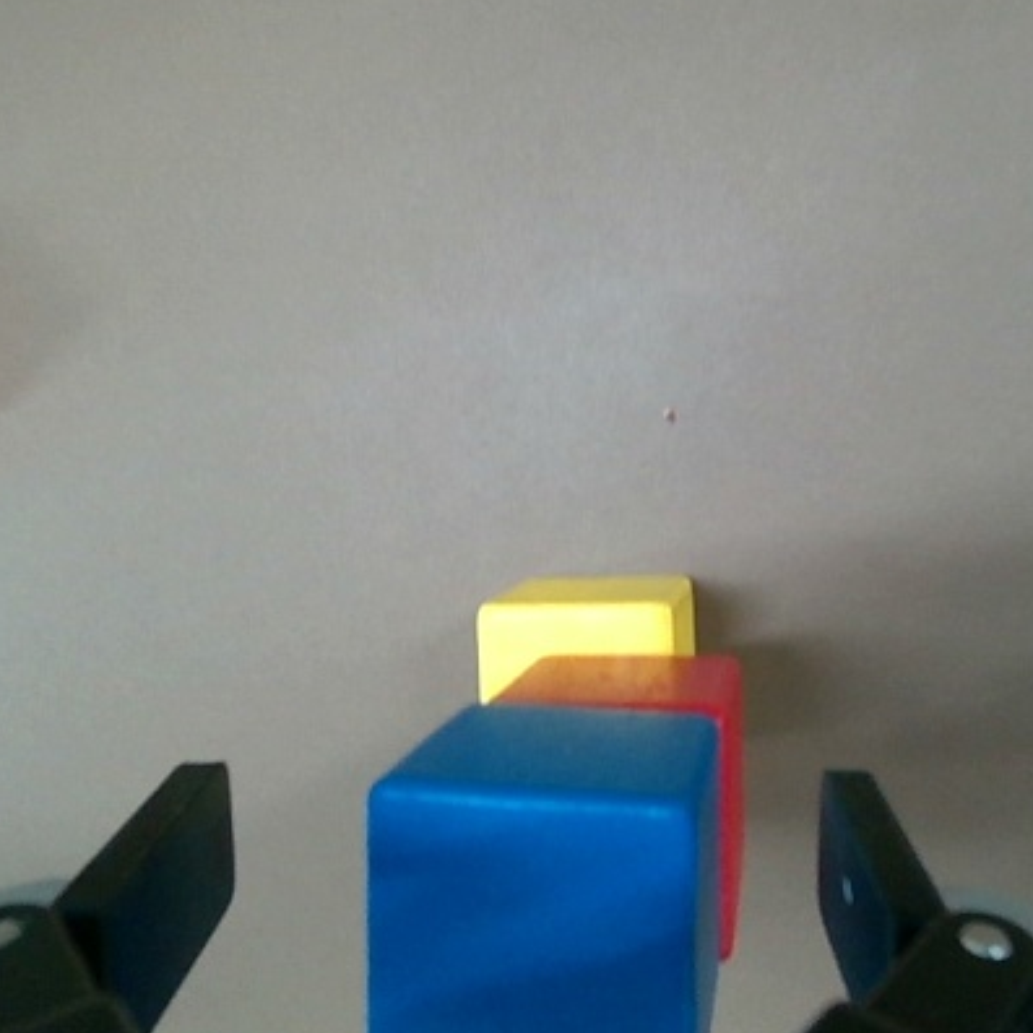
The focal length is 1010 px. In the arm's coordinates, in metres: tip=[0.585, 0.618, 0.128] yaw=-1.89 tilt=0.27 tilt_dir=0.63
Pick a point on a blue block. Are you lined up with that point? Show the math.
Blue block: at (539, 836)
Going straight down, the gripper lands at: (536, 797)
Error right in the image ≈ 0.004 m
Error up in the image ≈ -0.002 m
Image right, in the arm's axes = (cos(yaw), sin(yaw)) = (cos(-1.89), sin(-1.89)) = (-0.314, -0.949)
Image up, in the arm's axes = (-sin(yaw), cos(yaw)) = (0.949, -0.314)
Move = error right × image right + error up × image up = 0.004 × (-0.314, -0.949) + (-0.002) × (0.949, -0.314) = (-0.003, -0.003) m
Target = tip + move = (0.585, 0.618) + (-0.003, -0.003) = (0.582, 0.615) m
Length of the move = √((-0.003)² + (-0.003)²) = 0.004 m
Lined up (within 0.02 m)? 0.004 < 0.02, so yes
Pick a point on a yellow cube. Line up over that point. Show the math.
Yellow cube: at (638, 615)
Going straight down, the gripper lands at: (536, 797)
Error right in the image ≈ 0.002 m
Error up in the image ≈ 0.017 m
Image right, in the arm's axes = (cos(yaw), sin(yaw)) = (cos(-1.89), sin(-1.89)) = (-0.314, -0.949)
Image up, in the arm's axes = (-sin(yaw), cos(yaw)) = (0.949, -0.314)
Move = error right × image right + error up × image up = 0.002 × (-0.314, -0.949) + 0.017 × (0.949, -0.314) = (0.016, -0.007) m
Target = tip + move = (0.585, 0.618) + (0.016, -0.007) = (0.601, 0.611) m
Length of the move = √(0.016² + (-0.007)²) = 0.017 m
Lined up to begin with (within 0.02 m)? 0.017 < 0.02, so yes
